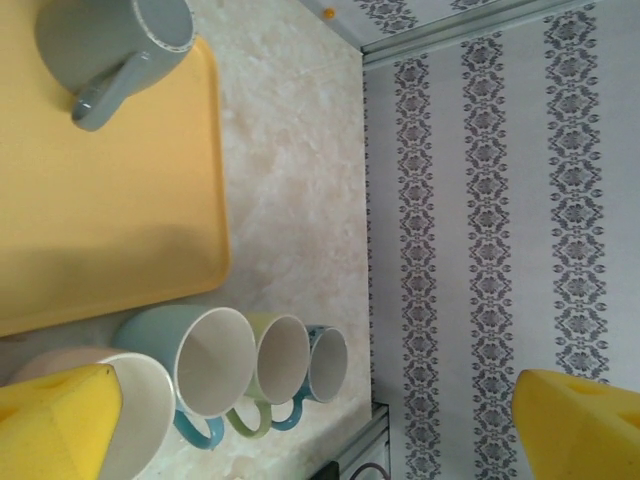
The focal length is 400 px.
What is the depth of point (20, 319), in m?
0.276
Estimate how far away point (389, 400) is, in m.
0.808
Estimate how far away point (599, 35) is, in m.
0.612
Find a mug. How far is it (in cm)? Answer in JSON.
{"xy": [107, 49], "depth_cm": 26.5}
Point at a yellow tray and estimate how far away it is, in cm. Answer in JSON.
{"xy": [114, 212], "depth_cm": 33.9}
